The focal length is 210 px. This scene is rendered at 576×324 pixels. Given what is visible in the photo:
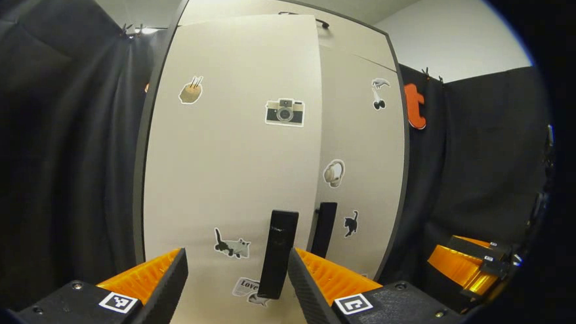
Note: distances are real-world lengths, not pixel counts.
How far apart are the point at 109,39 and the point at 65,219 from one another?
83.3 centimetres

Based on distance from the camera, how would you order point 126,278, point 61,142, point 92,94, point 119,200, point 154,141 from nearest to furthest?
point 126,278
point 154,141
point 61,142
point 92,94
point 119,200

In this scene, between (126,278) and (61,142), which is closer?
(126,278)

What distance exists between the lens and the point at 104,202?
58.8cm

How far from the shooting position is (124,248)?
0.616 metres

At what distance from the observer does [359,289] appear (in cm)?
9.0

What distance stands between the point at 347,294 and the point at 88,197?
0.864 meters

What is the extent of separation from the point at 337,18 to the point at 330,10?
0.037m

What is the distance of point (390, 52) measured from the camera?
454mm

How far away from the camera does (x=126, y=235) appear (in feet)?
2.069

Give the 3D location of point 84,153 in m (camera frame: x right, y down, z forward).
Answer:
(-0.717, -0.031, 0.489)

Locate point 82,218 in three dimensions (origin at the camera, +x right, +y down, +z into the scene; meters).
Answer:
(-0.719, 0.250, 0.458)

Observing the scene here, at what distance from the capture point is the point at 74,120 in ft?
1.332

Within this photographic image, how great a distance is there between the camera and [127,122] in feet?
2.148

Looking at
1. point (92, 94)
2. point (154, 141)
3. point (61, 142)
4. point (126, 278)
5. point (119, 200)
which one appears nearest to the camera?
point (126, 278)

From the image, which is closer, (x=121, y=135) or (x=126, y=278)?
(x=126, y=278)

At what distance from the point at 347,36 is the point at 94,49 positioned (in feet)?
2.798

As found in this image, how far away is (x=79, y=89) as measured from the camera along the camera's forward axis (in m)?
0.396

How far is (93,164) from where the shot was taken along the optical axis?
0.530 meters

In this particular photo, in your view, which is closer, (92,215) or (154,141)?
(154,141)

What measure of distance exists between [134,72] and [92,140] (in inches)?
15.62

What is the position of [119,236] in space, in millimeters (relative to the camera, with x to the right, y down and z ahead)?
(-677, 370, 611)

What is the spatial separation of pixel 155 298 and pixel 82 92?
2.646ft
